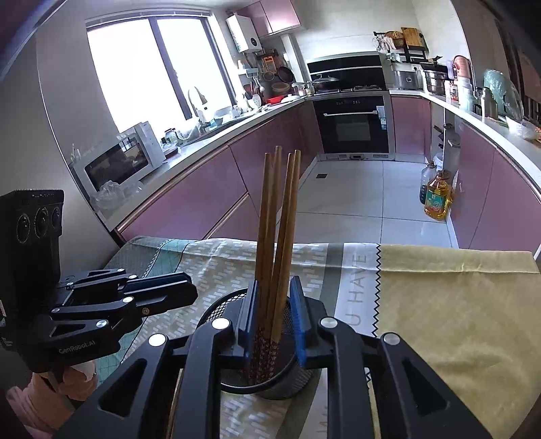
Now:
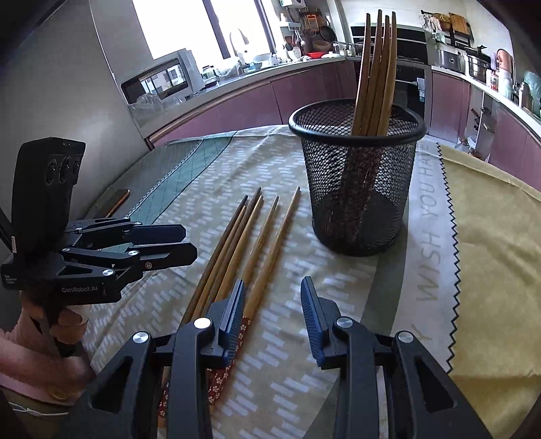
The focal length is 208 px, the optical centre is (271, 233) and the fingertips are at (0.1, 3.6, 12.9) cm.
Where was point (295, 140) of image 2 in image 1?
[235, 264]
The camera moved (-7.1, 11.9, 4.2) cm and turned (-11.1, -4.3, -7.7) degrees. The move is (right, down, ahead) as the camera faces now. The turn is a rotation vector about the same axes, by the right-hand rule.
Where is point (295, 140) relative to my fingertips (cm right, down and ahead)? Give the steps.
Same point in image 1: (235, 264)
Lens distortion: too large to triangulate
Depth: about 28.8 cm
Right of the camera: about 3.6 cm
Down from the camera: about -14.0 cm
From the fingertips = (right, down, depth) - fingertips = (3.6, -14.0, 28.8) - (0.1, 3.6, 12.9) = (3.5, -17.6, 15.9) cm
Between the fingers? no
